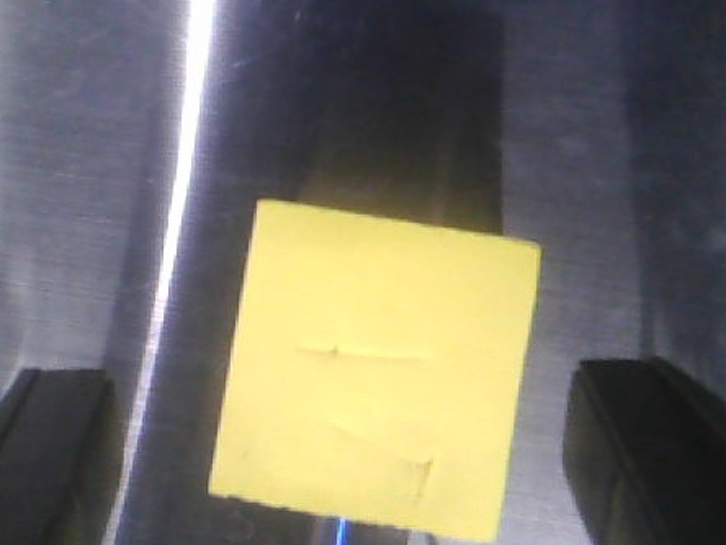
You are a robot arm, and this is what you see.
For the yellow foam block, the width is 6 centimetres.
